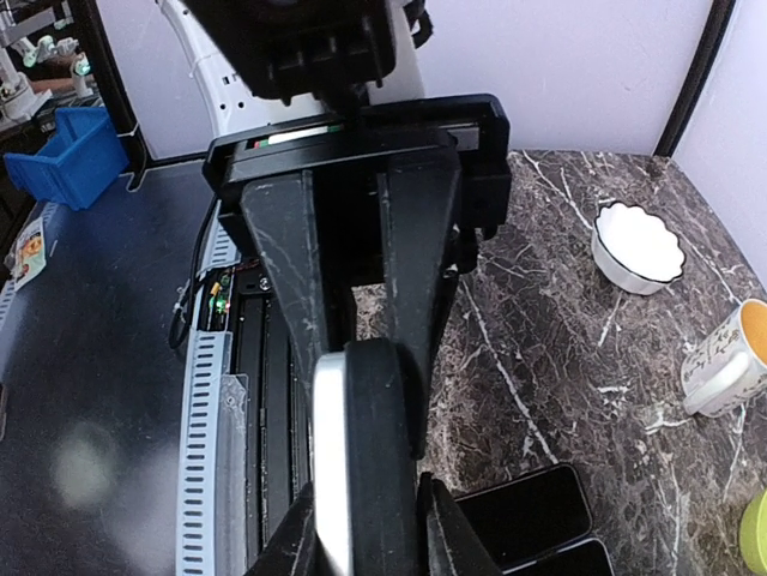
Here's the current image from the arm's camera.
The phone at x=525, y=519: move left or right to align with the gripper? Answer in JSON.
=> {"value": "left"}
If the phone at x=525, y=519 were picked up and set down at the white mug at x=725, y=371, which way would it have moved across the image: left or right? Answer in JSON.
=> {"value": "right"}
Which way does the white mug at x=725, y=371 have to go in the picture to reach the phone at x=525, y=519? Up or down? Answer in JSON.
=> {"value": "down"}
